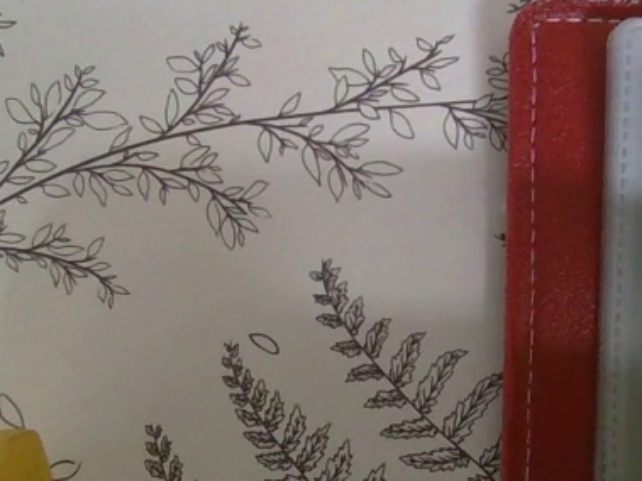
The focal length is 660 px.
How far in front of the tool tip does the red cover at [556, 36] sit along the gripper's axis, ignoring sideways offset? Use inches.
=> 1.1 in more.
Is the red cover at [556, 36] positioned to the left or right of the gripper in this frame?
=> Confirmed: right.
